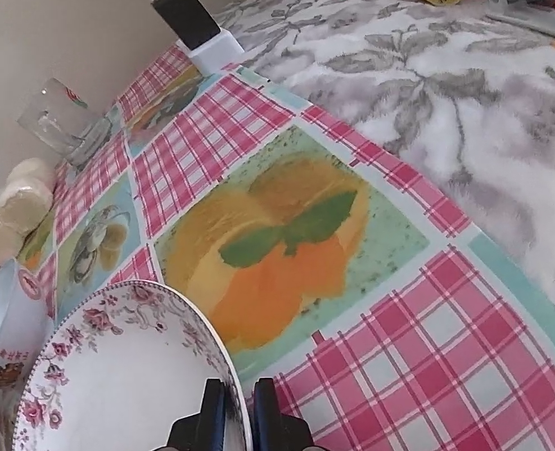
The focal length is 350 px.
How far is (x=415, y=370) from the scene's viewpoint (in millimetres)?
97

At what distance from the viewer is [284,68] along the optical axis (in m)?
0.251

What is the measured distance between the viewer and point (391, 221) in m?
0.133

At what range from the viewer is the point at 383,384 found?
99 mm

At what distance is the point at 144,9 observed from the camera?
0.481 m

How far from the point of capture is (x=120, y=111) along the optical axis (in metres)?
0.448

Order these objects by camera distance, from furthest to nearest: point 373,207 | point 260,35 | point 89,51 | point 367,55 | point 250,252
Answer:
point 89,51, point 260,35, point 367,55, point 250,252, point 373,207

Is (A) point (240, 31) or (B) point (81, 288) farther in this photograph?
(A) point (240, 31)

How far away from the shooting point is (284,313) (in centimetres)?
13.4

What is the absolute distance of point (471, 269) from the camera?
0.106 meters

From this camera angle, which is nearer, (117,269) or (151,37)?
(117,269)

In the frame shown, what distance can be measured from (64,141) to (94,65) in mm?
201

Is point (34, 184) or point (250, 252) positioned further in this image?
point (34, 184)

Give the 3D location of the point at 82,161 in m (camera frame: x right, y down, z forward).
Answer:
(-0.263, -0.100, 0.420)

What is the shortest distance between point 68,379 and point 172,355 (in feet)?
0.283

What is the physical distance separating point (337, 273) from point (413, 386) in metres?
0.053

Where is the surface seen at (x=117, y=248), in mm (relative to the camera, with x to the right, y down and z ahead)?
(-116, 13, 232)

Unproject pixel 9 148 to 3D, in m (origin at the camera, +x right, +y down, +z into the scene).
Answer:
(-0.479, -0.174, 0.490)

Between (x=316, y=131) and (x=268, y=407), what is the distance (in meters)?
0.145

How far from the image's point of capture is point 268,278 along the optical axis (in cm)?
14.8

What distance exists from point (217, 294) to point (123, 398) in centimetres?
7.3

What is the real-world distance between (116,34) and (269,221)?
0.530 m

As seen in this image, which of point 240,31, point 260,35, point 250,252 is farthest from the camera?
point 240,31
